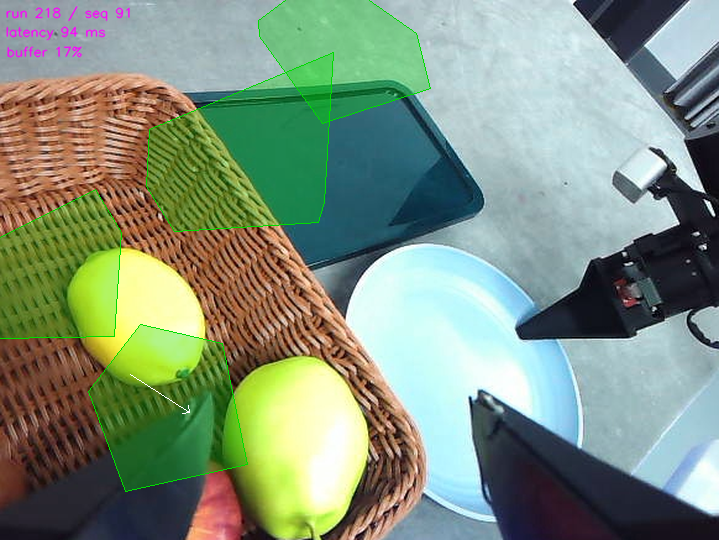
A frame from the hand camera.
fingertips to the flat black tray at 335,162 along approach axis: 0.366 m
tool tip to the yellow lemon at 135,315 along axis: 0.134 m
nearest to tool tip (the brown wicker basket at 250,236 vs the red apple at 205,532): The red apple
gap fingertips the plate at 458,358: 0.306 m
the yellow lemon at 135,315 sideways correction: Left: 0.100 m
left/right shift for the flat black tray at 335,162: Left: 0.007 m
